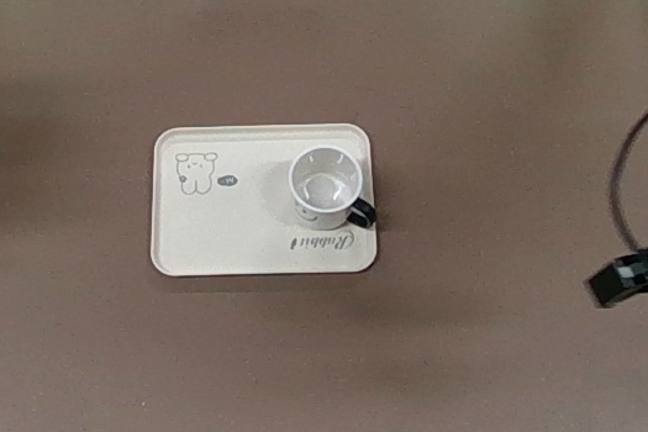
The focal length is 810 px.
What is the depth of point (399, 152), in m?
1.16
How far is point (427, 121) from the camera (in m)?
1.18
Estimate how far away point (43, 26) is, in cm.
124.3
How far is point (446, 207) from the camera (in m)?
1.13
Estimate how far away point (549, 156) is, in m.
1.16
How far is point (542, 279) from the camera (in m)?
1.10
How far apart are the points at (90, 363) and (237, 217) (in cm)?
27.7
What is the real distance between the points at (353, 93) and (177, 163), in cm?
27.8
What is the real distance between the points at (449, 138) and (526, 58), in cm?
18.1
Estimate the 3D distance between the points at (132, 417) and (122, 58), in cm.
52.9
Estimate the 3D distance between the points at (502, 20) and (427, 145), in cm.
24.7
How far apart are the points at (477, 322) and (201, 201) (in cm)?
40.6
